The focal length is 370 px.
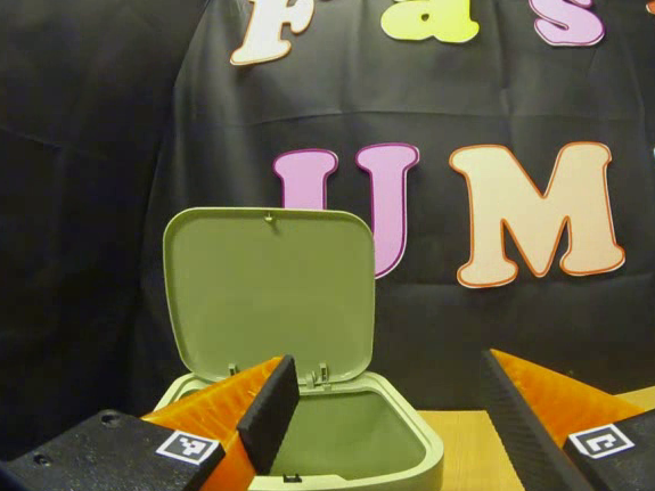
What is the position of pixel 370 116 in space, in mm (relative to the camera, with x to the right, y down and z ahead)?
(82, -290, 680)

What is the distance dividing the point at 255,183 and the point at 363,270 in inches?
19.17

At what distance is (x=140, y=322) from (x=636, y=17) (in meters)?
1.464

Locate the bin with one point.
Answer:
[333,472]

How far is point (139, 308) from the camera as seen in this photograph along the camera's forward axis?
2.568 ft

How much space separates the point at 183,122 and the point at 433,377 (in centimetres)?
84.8

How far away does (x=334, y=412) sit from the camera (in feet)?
1.101

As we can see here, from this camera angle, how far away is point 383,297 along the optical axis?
670 millimetres

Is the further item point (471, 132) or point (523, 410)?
point (471, 132)

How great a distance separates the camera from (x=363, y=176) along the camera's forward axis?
681mm

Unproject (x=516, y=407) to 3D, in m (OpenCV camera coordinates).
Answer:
(0.054, 0.060, 0.092)

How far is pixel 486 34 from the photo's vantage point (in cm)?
61.0

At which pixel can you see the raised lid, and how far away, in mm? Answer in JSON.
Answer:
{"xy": [270, 289], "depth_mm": 321}

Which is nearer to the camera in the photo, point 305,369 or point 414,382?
point 305,369

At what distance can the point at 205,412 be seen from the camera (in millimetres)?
102

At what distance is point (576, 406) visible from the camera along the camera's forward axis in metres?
0.082

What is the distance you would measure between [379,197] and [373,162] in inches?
3.15

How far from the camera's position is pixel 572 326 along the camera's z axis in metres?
0.560

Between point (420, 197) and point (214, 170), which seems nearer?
point (420, 197)
